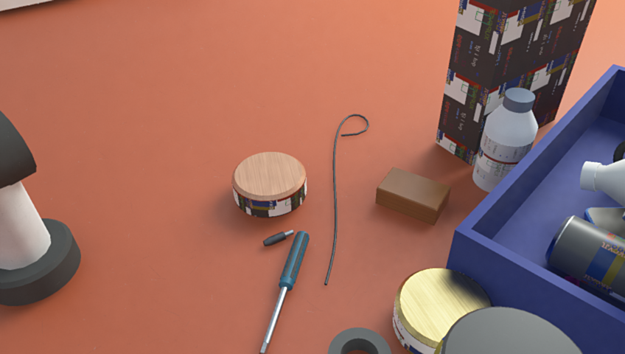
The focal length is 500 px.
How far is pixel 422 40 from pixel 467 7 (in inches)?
14.34

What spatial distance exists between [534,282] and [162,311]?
1.089ft

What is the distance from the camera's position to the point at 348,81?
0.785m

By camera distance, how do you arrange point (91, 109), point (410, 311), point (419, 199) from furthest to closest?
point (91, 109) → point (419, 199) → point (410, 311)

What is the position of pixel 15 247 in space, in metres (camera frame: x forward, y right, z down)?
(0.453, -0.271, 0.064)

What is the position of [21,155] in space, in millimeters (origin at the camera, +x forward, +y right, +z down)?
(413, -243, -18)

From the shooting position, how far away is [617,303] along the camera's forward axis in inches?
18.13

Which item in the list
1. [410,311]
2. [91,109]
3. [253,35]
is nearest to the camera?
[410,311]

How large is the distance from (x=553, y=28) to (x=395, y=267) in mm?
323

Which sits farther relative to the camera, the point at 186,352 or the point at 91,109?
the point at 91,109

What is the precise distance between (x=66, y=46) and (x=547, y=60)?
2.620ft

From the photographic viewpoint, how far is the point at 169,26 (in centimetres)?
95.7

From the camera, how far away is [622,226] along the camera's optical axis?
1.715ft

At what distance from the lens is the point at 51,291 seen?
480mm

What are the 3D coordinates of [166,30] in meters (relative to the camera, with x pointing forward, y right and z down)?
(0.944, -0.279, -0.279)

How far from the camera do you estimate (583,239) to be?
1.480ft

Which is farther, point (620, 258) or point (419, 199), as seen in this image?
point (419, 199)

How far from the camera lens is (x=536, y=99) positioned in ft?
2.055

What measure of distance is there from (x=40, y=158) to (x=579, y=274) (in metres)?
0.645

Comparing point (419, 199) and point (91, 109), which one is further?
point (91, 109)

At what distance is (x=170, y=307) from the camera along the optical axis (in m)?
0.472

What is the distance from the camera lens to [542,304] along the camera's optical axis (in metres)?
0.411

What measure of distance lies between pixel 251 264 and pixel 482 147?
0.290m
